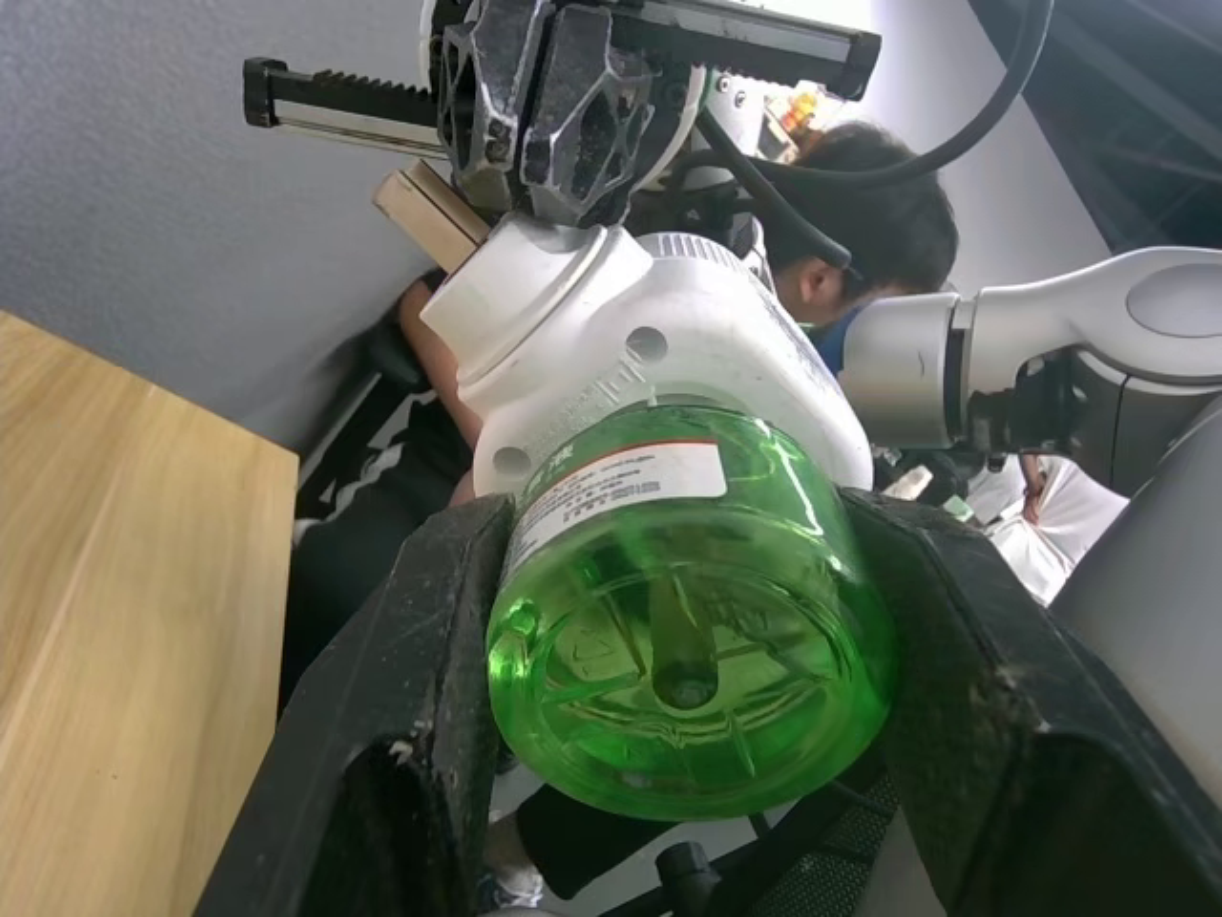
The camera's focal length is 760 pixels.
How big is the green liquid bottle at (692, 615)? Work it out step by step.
Actual size ≈ 4.8 cm
Endpoints: (692, 407), (692, 818)
Apparent size = 818 − 407 = 411 px
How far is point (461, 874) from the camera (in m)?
0.065
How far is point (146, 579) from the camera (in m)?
0.387
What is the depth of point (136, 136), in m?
0.561
